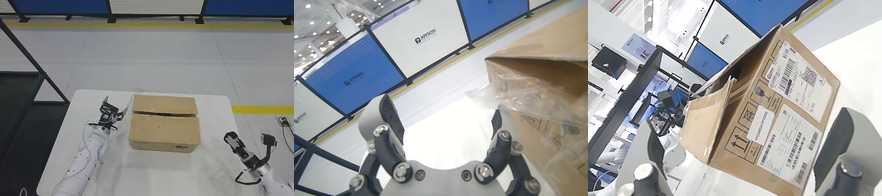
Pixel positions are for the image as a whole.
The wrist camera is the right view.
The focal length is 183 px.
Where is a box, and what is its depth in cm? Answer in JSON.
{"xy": [771, 102], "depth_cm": 26.9}
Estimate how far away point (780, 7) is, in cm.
265.9
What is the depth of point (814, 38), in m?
1.987
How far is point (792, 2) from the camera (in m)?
2.501
